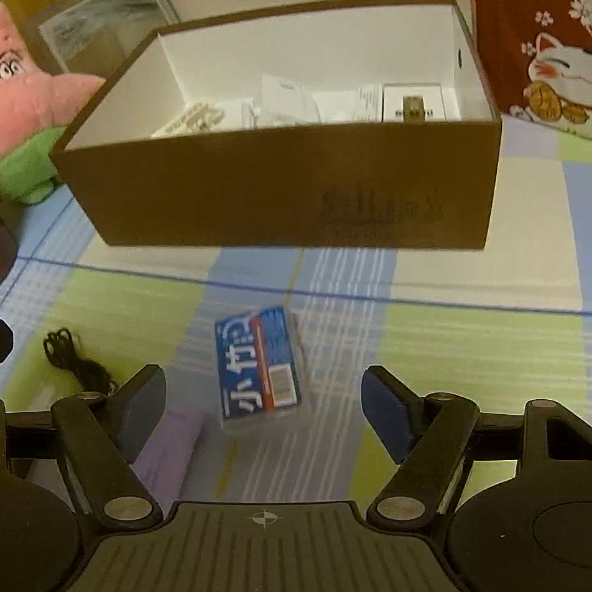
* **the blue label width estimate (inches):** 2
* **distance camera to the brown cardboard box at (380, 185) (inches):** 12
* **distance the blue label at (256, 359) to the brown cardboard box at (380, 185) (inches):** 5
